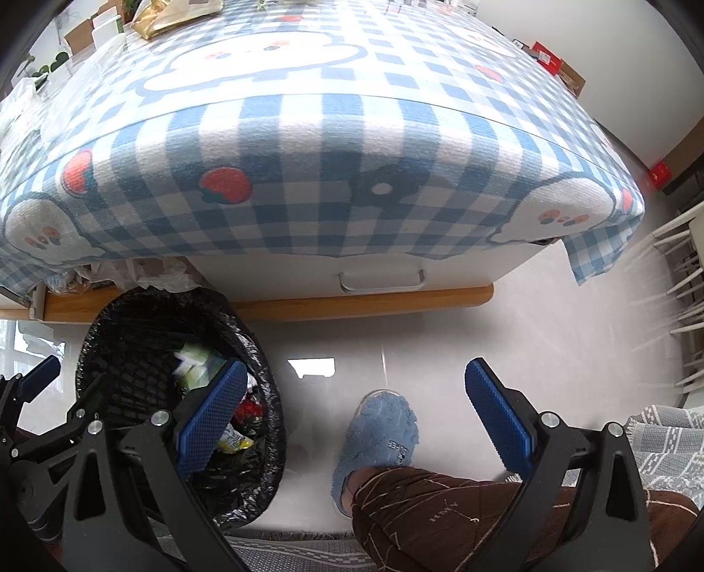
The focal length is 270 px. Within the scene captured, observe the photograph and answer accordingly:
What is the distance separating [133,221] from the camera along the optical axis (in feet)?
0.320

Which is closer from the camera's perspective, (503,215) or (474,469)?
(503,215)

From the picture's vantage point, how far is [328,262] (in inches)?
10.71

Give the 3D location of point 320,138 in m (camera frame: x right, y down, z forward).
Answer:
(-0.013, -0.052, 0.084)

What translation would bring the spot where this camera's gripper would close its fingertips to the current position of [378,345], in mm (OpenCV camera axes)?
(37, 79, 402)

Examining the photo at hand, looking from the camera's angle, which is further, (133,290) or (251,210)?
(133,290)

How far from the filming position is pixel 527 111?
0.119 metres

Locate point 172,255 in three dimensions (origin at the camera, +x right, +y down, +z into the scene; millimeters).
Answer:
(-122, -20, 147)

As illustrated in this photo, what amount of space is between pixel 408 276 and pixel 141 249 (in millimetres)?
273

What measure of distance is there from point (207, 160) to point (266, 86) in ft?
0.129

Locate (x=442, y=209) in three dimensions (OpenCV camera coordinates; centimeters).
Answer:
(4.2, -3.9, 12.8)

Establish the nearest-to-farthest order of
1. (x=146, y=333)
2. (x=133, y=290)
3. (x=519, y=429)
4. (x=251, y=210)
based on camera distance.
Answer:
1. (x=519, y=429)
2. (x=251, y=210)
3. (x=133, y=290)
4. (x=146, y=333)

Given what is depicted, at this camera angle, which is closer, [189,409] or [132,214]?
[189,409]

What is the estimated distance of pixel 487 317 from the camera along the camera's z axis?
1.943 ft

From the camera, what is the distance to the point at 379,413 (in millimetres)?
443

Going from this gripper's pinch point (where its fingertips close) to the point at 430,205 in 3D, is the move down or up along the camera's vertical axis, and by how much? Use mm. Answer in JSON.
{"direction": "up", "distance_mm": 76}

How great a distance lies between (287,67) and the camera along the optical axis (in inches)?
3.61

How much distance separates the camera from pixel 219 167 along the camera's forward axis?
3.36 inches

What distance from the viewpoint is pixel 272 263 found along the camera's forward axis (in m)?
0.252

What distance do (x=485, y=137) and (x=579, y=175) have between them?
7.5cm

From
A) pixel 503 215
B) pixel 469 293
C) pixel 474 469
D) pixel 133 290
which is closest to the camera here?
pixel 503 215

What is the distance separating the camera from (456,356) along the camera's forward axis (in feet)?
1.796

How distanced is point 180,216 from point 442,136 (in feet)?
0.395

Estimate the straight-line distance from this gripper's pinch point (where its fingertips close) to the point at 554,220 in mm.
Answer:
150

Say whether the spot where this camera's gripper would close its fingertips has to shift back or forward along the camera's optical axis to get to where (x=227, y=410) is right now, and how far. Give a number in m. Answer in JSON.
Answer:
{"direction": "back", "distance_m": 0.042}

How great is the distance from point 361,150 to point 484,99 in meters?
0.086

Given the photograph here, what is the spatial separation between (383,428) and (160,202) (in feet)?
1.499
